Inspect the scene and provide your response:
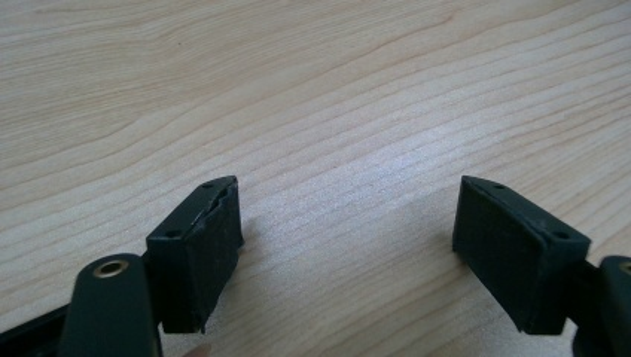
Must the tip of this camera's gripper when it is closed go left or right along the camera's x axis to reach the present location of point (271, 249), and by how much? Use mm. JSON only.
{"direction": "left", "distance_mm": 24}

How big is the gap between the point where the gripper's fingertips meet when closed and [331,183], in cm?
0.7

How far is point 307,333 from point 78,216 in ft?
0.284

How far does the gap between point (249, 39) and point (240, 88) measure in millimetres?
32

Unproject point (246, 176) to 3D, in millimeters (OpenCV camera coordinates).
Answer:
(-25, -1, 117)

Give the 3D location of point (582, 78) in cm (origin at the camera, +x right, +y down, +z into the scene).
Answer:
(11.7, -4.4, 14.0)

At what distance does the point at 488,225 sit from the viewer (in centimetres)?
7.7

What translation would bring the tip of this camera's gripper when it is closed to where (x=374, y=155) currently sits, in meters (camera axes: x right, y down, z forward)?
(0.012, -0.016, 0.007)

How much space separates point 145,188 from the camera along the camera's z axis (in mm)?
114

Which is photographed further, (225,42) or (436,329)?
(225,42)

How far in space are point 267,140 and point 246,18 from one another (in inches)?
3.08

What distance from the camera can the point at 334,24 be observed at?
0.523 ft

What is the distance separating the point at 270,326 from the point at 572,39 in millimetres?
184

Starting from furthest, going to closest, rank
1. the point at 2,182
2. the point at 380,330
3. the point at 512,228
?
the point at 2,182, the point at 380,330, the point at 512,228

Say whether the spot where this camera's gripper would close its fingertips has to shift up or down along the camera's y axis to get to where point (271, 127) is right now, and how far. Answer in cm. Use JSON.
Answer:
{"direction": "up", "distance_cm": 2.8}

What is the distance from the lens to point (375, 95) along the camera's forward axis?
136 millimetres

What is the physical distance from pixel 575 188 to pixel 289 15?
145mm

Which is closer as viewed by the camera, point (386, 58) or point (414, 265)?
point (414, 265)

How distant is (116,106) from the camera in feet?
0.439

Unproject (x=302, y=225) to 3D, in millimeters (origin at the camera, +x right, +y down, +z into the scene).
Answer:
(-4, 15, 107)

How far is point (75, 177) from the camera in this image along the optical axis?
0.117 metres

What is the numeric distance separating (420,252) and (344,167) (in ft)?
0.128

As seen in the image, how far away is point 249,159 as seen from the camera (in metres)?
0.120

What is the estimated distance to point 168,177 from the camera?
4.59 inches

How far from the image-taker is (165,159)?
0.395 ft

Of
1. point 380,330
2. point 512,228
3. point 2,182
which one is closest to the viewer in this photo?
point 512,228

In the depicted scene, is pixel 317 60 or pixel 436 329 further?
pixel 317 60
